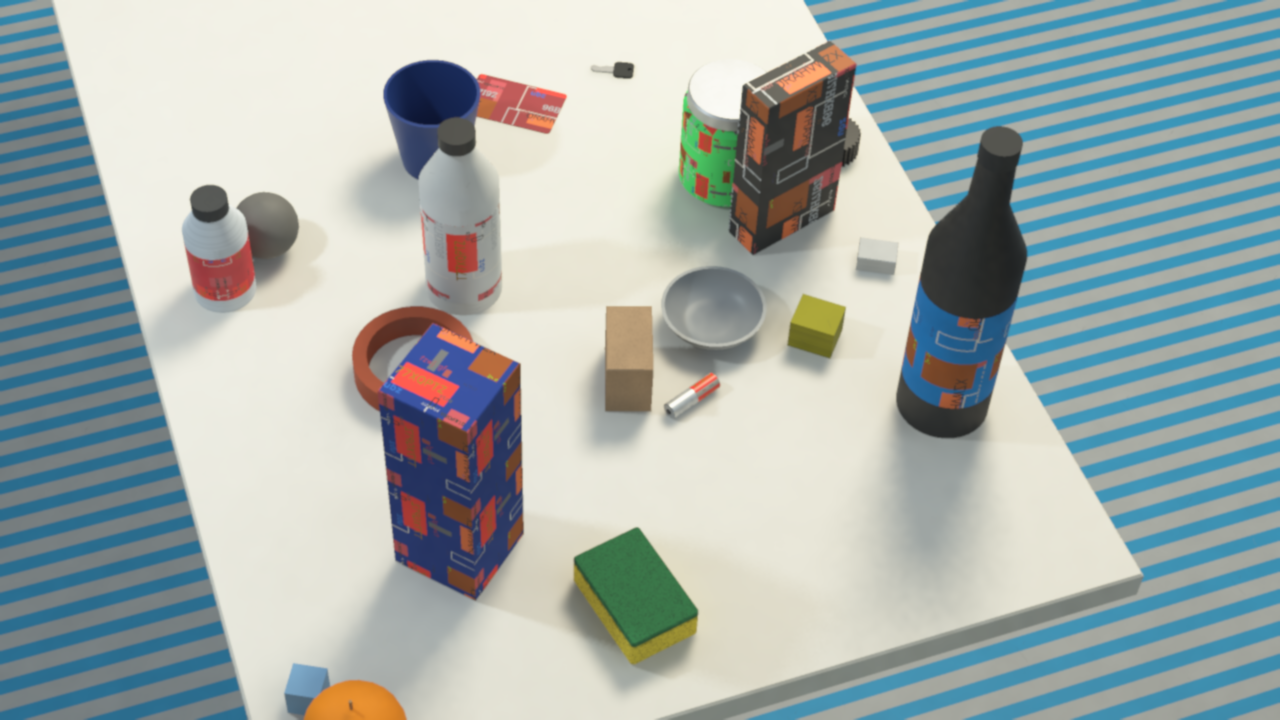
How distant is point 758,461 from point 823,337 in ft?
0.411

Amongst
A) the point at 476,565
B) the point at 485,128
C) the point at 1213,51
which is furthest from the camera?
the point at 1213,51

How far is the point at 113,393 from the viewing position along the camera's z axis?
280.9 centimetres

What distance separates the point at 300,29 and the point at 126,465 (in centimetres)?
91.6

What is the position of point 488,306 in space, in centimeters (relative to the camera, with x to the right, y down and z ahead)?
(-12.7, -4.5, 180.1)

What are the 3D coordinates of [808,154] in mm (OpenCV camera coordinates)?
(141, -172, 1796)

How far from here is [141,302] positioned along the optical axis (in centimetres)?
179.5

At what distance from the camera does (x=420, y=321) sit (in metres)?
1.768

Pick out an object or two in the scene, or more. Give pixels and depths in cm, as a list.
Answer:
- bottle (218, 251): 173.3 cm
- key (616, 70): 198.4 cm

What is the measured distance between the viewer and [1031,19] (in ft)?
10.897

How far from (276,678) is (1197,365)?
5.524ft

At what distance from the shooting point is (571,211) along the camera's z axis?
1.876 m

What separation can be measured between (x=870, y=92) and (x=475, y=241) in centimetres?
158.3

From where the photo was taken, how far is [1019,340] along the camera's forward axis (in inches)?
114.74

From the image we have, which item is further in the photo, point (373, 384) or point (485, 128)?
point (485, 128)

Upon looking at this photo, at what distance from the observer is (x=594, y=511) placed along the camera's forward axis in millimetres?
1677

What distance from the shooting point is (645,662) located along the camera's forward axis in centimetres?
159.3

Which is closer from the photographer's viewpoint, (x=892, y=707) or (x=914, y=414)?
(x=914, y=414)
